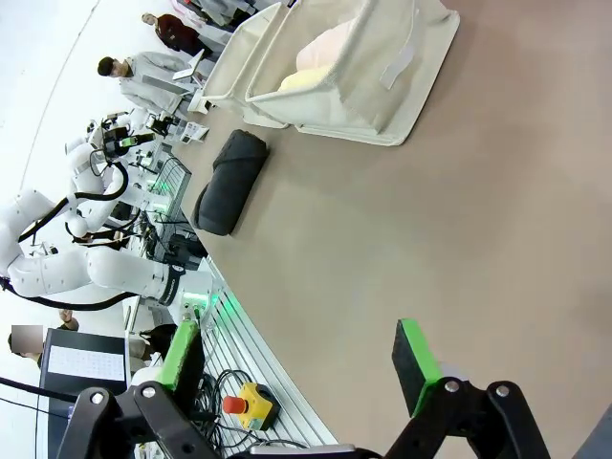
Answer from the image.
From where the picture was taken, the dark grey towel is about 64.8cm away.
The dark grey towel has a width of 8.2cm.
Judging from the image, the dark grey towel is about 21.1cm long.
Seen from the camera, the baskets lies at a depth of 34.8cm.
